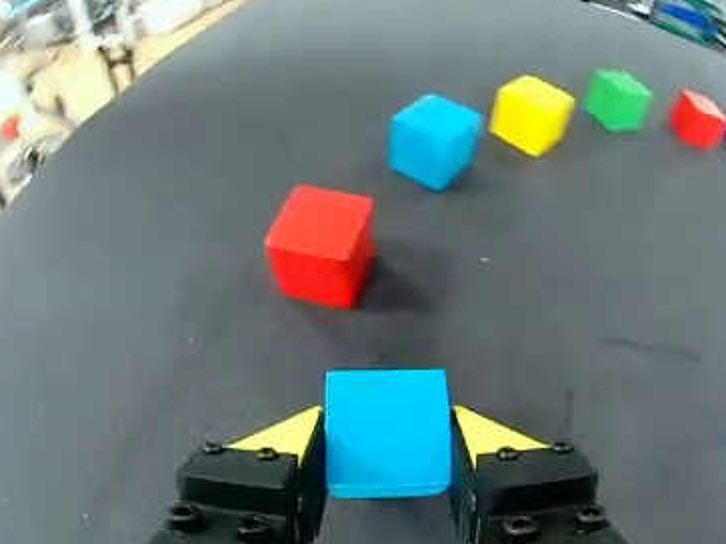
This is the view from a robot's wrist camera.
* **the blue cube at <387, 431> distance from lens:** 9.6 cm
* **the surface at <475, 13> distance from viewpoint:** 34.5 cm
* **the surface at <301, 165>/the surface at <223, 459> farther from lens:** the surface at <301, 165>
